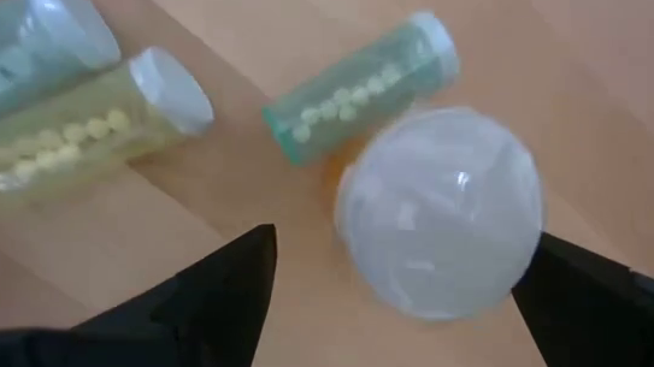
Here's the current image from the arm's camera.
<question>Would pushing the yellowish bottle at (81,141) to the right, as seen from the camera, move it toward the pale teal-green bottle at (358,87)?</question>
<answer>yes</answer>
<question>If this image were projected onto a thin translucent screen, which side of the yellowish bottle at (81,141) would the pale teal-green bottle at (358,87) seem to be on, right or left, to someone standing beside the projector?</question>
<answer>right</answer>
